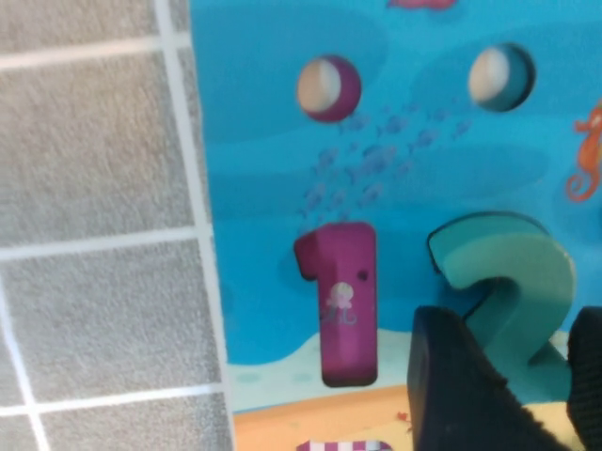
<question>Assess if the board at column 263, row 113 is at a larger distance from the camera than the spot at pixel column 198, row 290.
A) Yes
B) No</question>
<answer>B</answer>
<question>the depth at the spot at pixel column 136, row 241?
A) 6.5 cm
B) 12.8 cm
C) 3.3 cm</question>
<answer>B</answer>
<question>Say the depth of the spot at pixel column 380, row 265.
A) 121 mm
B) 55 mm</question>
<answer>A</answer>
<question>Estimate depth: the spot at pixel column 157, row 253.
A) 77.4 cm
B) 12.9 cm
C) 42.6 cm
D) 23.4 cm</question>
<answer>B</answer>
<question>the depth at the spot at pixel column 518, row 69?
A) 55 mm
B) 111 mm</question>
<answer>B</answer>
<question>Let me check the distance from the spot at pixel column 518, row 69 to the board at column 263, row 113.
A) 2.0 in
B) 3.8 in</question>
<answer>A</answer>
